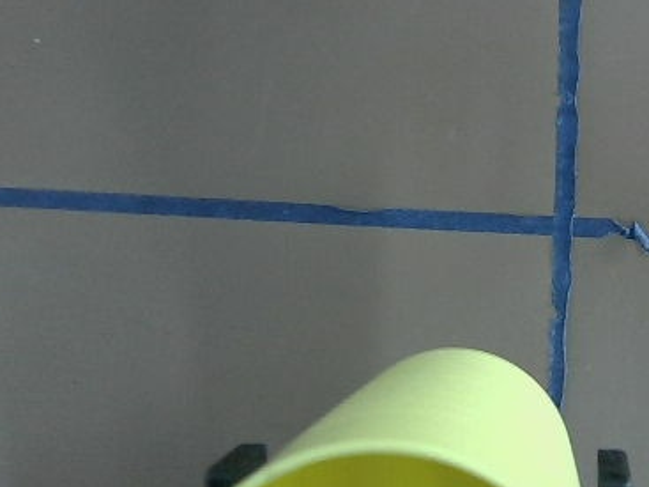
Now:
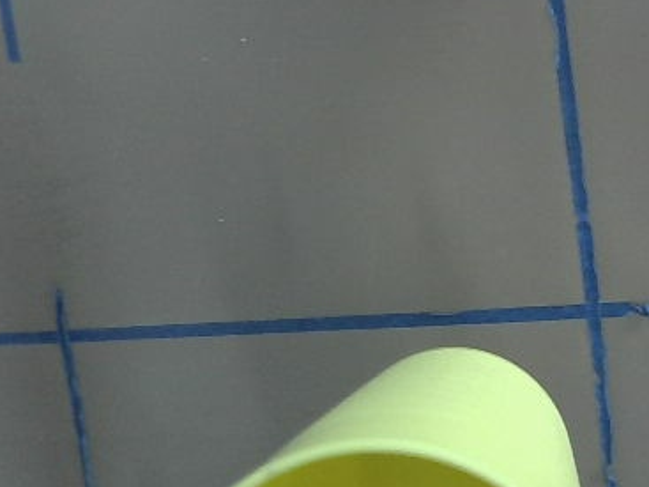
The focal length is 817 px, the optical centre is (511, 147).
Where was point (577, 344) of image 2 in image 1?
[536, 266]
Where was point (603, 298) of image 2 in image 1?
[579, 211]
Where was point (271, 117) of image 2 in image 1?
out of view
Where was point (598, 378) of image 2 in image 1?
[557, 313]
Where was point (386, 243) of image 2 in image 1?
[287, 103]
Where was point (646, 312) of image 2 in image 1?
[634, 235]
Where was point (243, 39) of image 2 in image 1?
out of view
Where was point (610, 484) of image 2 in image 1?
hidden
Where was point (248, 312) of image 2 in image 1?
[73, 178]
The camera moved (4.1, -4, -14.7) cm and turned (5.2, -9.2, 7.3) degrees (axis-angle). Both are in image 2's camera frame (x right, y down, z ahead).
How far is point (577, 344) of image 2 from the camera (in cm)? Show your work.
Same point in image 1: (536, 266)
Lens distortion: small
Without the rotation = (536, 266) rotated by (-5.2, 9.2, -7.3) degrees = (691, 333)
Disparity in x = 691 - 577 = 114 px
Pixels from centre = 691 - 511 = 180 px
Depth = (focal length * move right - pixels from centre * move ahead) / disparity = (817 * 4.1 - 180 * (-14.7)) / 114 = (3349.7 - (-2646)) / 114 = 5995.7 / 114 = 52.6 cm
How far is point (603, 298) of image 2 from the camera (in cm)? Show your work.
Same point in image 1: (579, 211)
Lens distortion: small
Without the rotation = (579, 211) rotated by (-5.2, 9.2, -7.3) degrees = (728, 271)
Disparity in x = 728 - 603 = 125 px
Pixels from centre = 728 - 511 = 217 px
Depth = (focal length * move right - pixels from centre * move ahead) / disparity = (817 * 4.1 - 217 * (-14.7)) / 125 = (3349.7 - (-3189.9)) / 125 = 6539.6 / 125 = 52.3 cm
